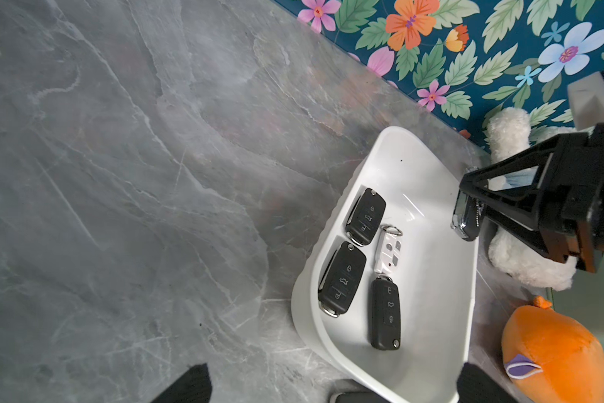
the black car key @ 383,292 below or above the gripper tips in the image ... above
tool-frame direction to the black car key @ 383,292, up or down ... down
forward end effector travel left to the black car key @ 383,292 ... 0.147 m
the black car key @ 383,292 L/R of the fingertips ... right
